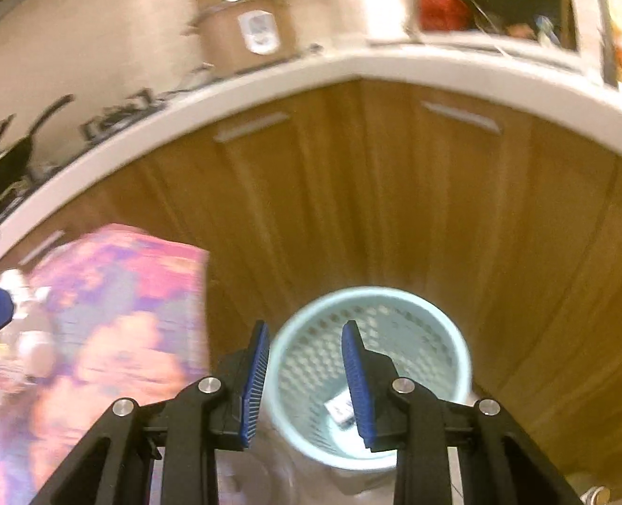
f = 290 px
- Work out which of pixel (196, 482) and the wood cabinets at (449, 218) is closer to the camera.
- Pixel (196, 482) is closer to the camera.
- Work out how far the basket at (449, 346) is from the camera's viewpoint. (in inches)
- 13.9 in, roughly.
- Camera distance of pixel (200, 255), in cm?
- Pixel (200, 255) sits about 32.2 cm away.
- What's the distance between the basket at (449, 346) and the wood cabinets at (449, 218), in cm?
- Roughly 27.1 cm in a straight line.
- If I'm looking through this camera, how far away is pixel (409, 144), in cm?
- About 52.4 cm.
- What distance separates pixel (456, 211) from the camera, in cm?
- The depth is 49.3 cm.
